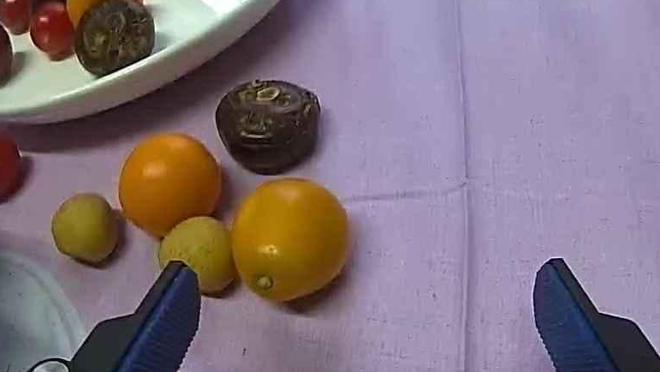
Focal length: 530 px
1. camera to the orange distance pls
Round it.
approx. 6 in
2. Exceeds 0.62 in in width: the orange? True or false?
true
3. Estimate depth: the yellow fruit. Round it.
approx. 6 in
